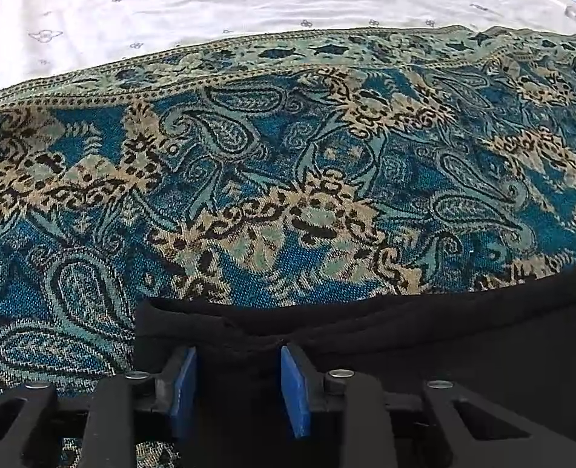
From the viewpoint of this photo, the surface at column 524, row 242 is 24.9 cm away.
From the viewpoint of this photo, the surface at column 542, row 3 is 66.5 cm away.
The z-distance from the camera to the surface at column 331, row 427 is 9.1 cm.
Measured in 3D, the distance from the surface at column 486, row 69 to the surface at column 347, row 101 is 20.1 cm.
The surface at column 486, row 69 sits 41.3 cm from the camera.
